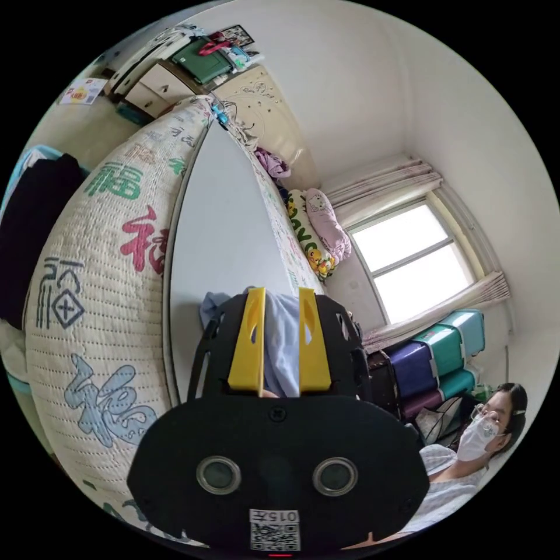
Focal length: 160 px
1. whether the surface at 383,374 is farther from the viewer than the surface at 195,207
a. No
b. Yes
b. Yes
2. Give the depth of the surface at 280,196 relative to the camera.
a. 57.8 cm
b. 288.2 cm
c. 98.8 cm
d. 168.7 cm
d. 168.7 cm
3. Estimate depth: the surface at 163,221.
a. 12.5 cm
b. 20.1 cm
b. 20.1 cm
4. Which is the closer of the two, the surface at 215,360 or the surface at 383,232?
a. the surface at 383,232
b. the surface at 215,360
b. the surface at 215,360
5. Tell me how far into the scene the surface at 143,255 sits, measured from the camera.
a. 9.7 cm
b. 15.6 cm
b. 15.6 cm
